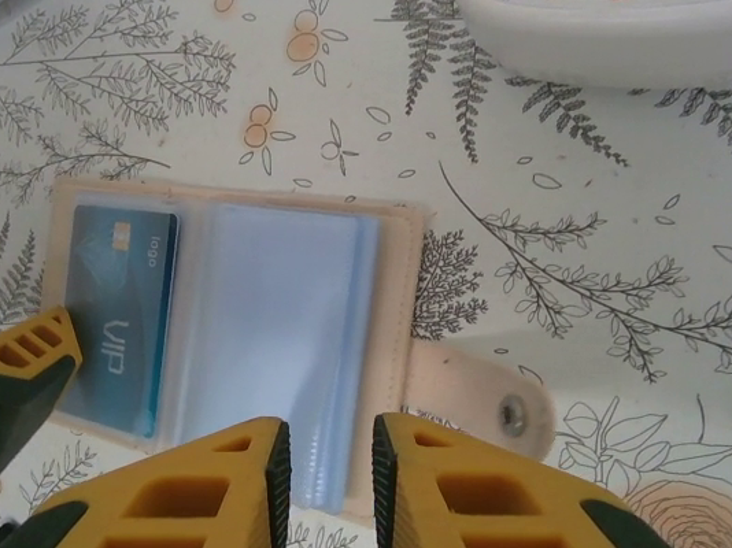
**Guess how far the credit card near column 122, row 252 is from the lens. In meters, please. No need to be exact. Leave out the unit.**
0.22

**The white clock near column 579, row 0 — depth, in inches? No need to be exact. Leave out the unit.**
5

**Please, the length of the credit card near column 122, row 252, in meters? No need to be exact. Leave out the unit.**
0.09

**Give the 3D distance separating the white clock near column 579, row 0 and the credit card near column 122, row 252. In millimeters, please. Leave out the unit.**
179

